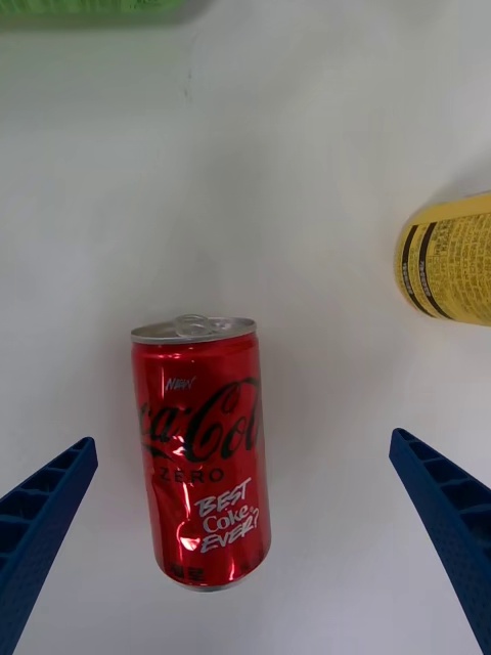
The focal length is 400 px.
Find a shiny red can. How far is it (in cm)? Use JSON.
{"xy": [203, 450], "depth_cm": 14.8}
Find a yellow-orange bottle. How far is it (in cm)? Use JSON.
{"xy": [446, 258], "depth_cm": 17.7}
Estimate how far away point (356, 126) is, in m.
0.202
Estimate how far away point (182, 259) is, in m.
0.188
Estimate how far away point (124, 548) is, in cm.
19.7
